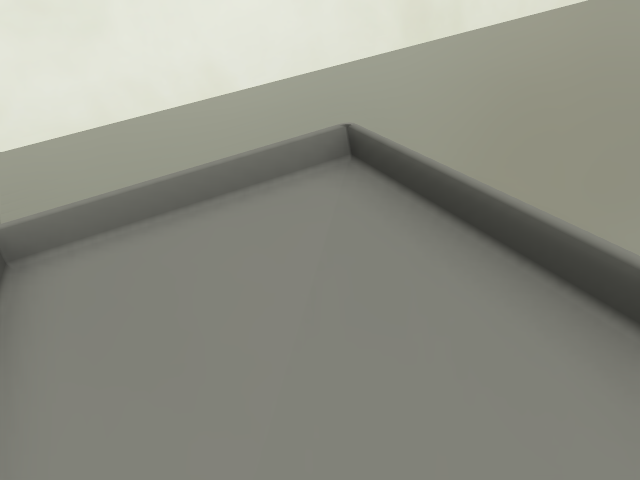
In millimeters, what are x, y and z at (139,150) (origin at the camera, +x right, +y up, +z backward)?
(-220, 109, -596)

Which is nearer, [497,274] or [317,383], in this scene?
[317,383]

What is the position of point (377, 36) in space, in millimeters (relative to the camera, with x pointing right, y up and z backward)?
(181, 641, -1541)

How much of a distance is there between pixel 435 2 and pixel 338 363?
1619 millimetres

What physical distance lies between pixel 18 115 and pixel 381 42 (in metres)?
1.06

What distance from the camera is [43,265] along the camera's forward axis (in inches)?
13.97

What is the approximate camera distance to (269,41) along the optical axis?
55.83 inches

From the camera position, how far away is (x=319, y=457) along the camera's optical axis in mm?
182

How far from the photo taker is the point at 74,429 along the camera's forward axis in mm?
214

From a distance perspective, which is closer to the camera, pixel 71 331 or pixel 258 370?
pixel 258 370

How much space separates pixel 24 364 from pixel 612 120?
1.588ft

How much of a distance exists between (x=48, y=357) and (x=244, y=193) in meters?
0.20

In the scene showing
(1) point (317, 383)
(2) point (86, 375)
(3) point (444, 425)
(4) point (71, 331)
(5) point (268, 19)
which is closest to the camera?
(3) point (444, 425)

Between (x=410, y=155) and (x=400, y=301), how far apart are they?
0.418 feet

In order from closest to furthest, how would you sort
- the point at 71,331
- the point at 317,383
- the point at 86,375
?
the point at 317,383 → the point at 86,375 → the point at 71,331

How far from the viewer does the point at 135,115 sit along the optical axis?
4.455 ft

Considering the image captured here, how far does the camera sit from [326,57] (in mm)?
1504

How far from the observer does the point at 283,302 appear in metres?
0.27

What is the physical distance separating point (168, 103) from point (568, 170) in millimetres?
1230

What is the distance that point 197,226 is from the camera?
0.37m

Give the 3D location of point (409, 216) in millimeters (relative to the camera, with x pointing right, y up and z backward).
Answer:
(60, 16, -329)

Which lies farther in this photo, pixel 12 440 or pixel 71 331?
pixel 71 331

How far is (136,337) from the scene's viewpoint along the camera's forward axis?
263 mm
